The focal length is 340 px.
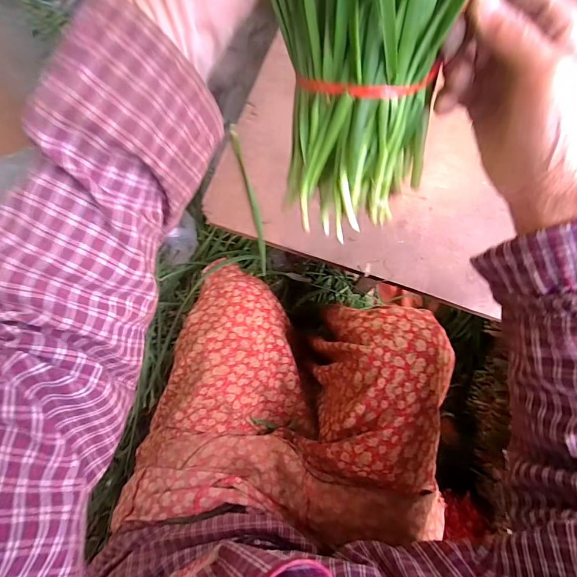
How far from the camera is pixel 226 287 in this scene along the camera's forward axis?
47.0 centimetres

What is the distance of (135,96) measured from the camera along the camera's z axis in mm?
175

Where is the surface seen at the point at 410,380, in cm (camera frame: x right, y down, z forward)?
(11.9, 9.0, 33.2)

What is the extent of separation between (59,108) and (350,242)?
13.50 inches

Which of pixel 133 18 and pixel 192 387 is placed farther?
pixel 192 387

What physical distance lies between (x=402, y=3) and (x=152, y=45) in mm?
122

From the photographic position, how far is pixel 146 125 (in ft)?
0.59

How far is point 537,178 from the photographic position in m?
0.19

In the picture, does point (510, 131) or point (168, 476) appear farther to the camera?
point (168, 476)

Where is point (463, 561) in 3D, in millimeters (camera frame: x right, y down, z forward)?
(124, 193, 241)

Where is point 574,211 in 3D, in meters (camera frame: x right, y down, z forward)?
(0.160, -0.043, 0.190)

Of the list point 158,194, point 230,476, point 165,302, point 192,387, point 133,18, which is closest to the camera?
point 133,18

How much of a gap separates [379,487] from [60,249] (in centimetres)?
34.5

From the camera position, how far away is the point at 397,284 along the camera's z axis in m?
0.44

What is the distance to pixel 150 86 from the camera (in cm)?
17.7

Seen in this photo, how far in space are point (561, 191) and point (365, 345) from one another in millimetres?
214

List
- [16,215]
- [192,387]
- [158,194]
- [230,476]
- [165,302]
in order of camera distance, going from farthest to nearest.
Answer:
[165,302]
[192,387]
[230,476]
[158,194]
[16,215]

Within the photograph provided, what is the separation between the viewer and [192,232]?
2.004 feet

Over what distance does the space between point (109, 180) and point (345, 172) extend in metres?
0.15

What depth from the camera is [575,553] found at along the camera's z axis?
18.9cm

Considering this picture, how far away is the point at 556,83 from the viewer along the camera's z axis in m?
0.17

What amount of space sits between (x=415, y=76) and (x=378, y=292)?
2.117 feet

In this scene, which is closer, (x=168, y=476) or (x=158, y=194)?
(x=158, y=194)
